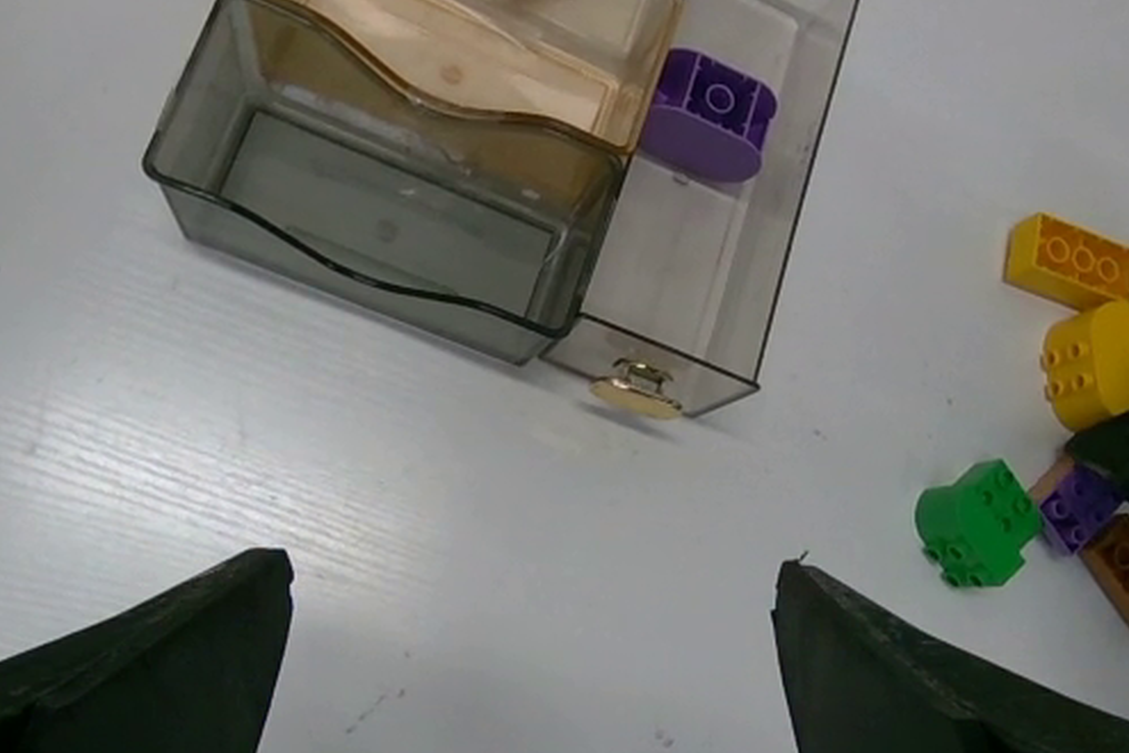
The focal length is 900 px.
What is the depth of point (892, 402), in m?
0.44
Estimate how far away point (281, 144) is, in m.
0.38
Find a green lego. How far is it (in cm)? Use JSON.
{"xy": [977, 523], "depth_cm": 41.1}
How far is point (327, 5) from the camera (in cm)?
39.1
